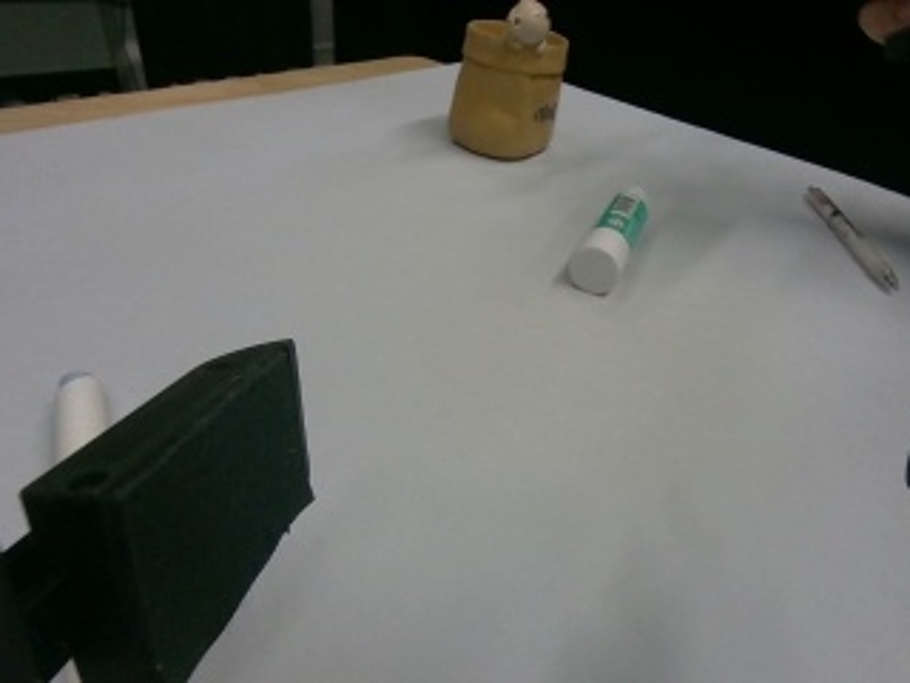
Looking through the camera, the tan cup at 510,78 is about 41 cm away.
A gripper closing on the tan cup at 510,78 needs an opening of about 7 cm.
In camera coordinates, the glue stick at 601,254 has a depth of 30 cm.
